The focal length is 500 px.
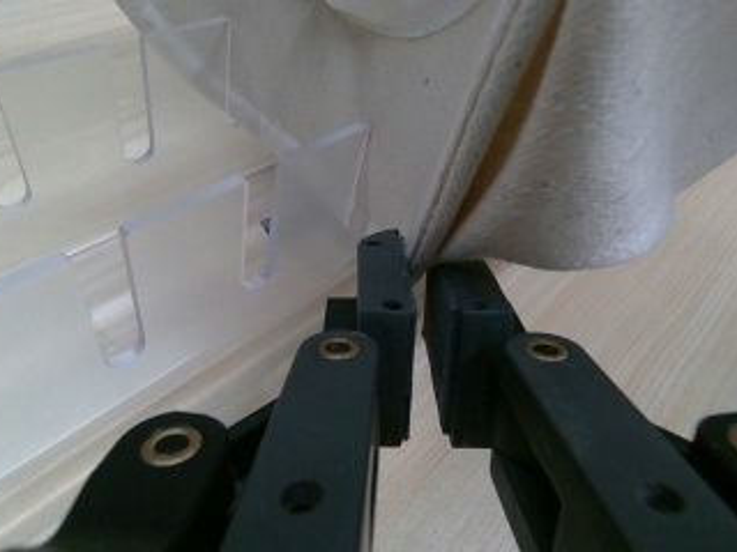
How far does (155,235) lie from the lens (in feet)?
0.342

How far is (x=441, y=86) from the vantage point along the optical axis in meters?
0.093

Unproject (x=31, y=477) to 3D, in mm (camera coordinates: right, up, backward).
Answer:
(-88, -53, -132)

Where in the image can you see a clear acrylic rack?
(65, 320)

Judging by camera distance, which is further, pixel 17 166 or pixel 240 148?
pixel 240 148

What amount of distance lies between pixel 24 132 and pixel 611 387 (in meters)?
0.154

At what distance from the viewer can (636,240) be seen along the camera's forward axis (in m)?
0.100

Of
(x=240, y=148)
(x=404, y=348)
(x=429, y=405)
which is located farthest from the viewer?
(x=240, y=148)

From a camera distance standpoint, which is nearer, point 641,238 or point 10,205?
point 641,238

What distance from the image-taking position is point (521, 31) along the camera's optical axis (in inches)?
2.98

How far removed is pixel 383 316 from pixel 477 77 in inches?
1.65

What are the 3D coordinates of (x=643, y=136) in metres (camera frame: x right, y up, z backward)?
(0.051, 0.026, -0.090)

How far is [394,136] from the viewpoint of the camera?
0.116 metres

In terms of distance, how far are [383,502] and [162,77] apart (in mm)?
146

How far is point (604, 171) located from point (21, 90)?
14.1 centimetres

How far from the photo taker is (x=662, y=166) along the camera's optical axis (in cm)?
9.5

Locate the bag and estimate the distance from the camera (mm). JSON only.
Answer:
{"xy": [583, 139], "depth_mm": 89}

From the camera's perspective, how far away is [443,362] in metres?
0.089

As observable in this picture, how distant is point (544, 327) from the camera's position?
18.9 centimetres
